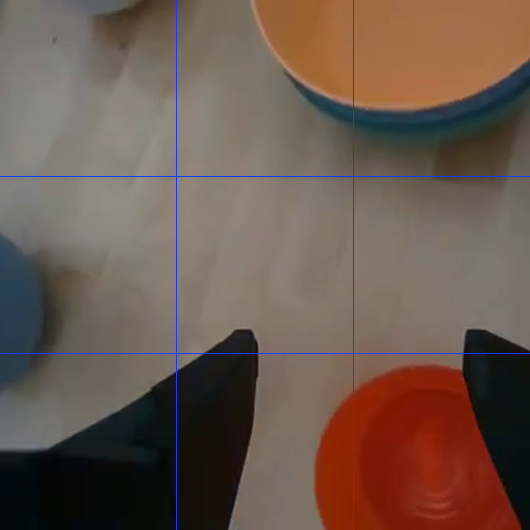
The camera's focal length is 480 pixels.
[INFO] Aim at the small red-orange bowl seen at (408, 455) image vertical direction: down
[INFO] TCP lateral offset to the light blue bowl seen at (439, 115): 4.4 cm right
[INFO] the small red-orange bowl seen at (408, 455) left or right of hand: right
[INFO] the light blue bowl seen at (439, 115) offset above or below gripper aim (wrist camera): 4.7 cm up
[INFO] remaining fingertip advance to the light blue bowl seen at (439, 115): 14.1 cm
